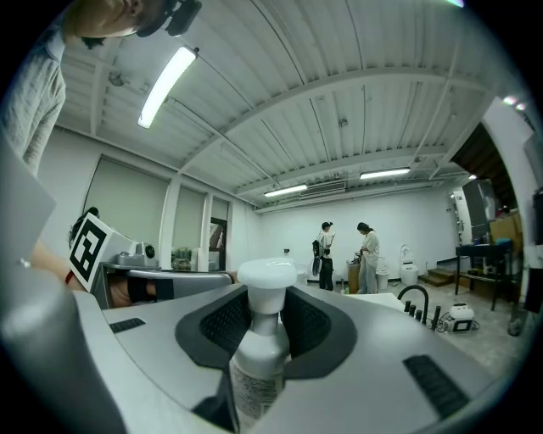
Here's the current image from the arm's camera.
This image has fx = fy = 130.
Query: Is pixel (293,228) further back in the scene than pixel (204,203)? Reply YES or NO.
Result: YES.
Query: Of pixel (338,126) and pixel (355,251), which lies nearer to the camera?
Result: pixel (338,126)
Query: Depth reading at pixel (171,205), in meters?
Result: 2.23
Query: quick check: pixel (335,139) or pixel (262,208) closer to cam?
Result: pixel (335,139)
